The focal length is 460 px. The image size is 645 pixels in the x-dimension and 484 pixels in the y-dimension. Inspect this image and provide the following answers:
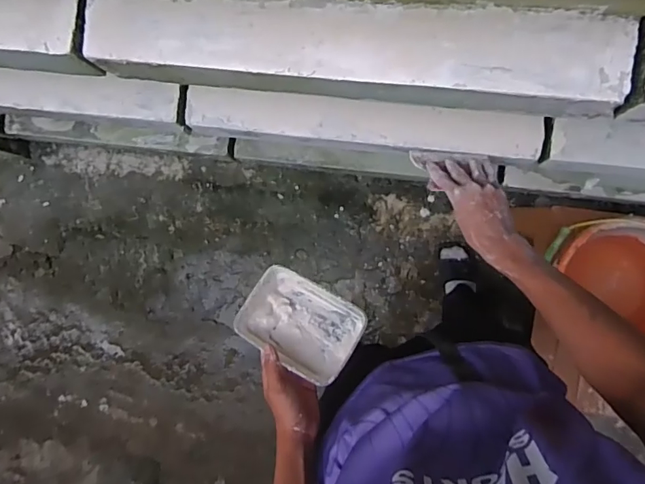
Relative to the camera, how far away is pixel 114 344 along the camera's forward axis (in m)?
1.61

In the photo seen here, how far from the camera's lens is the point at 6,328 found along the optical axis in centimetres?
166.6

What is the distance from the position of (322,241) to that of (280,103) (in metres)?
0.81

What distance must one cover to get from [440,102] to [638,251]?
28.57 inches

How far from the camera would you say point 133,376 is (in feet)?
5.24

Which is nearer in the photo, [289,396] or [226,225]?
[289,396]

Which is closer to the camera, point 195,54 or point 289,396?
point 195,54

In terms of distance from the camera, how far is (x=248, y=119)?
806mm

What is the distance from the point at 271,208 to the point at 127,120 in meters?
0.77

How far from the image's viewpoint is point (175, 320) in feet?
5.26

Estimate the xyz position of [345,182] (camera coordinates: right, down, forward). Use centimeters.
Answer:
(7.7, -19.9, 154.1)

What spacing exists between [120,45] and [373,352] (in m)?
1.21

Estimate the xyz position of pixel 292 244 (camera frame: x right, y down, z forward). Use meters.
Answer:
(-0.104, 0.010, 1.575)

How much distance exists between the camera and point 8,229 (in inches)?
66.45

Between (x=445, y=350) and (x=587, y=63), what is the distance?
0.37 meters

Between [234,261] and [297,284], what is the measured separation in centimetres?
96.6

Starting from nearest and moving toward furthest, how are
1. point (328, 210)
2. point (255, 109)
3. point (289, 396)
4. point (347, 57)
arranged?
point (347, 57) → point (289, 396) → point (255, 109) → point (328, 210)

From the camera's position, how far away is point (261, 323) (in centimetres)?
66.6

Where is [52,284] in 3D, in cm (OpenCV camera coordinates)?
(-97.4, 15.4, 166.5)

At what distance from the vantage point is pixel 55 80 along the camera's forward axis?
2.658 feet

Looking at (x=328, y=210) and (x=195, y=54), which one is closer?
(x=195, y=54)

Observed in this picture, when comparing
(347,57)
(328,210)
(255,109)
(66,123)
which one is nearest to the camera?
(347,57)

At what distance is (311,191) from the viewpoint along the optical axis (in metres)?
1.55
